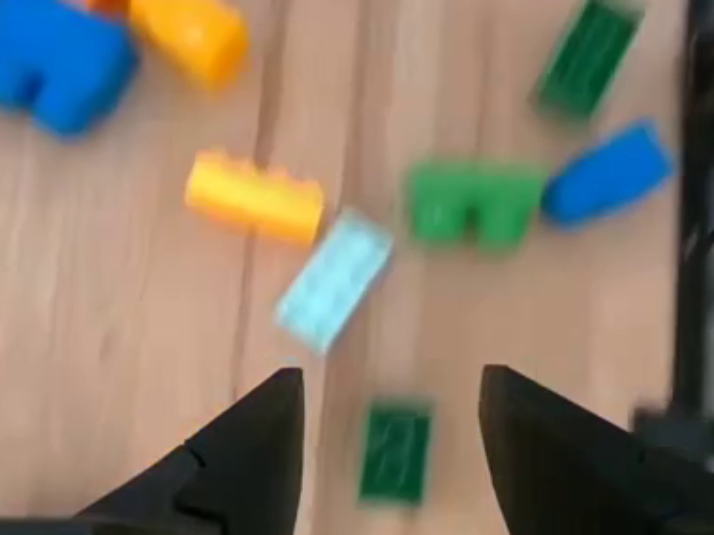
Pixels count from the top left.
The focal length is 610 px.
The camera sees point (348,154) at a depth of 13 inches.
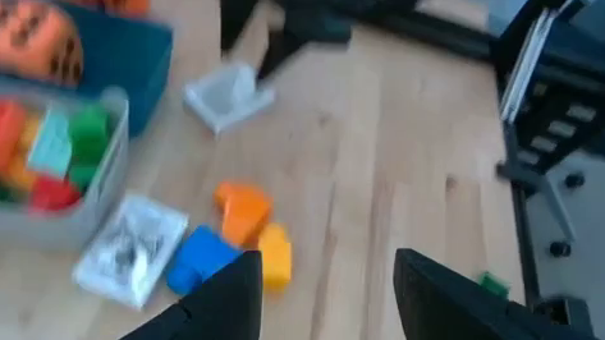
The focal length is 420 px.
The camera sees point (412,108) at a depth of 23 inches.
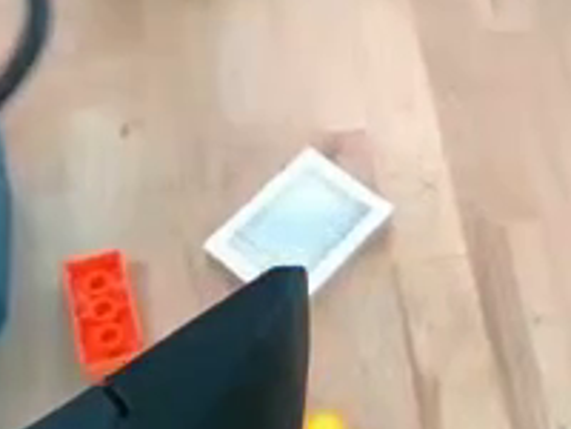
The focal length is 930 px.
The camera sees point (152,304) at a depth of 21 inches.
